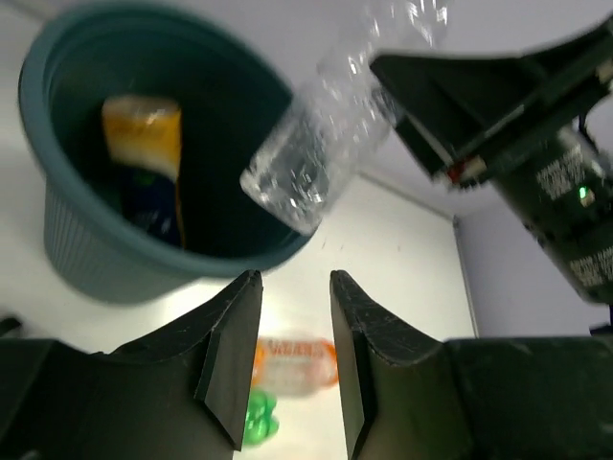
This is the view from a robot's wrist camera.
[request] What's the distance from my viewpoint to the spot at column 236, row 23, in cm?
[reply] 53.1 cm
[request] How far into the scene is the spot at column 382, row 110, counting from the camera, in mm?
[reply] 234 mm
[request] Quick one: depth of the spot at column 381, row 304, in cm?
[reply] 70.6 cm
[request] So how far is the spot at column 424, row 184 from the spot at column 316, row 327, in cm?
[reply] 49.4 cm
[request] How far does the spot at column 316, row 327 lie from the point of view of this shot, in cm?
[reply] 58.8 cm
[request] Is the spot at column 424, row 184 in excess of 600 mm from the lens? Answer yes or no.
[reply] Yes
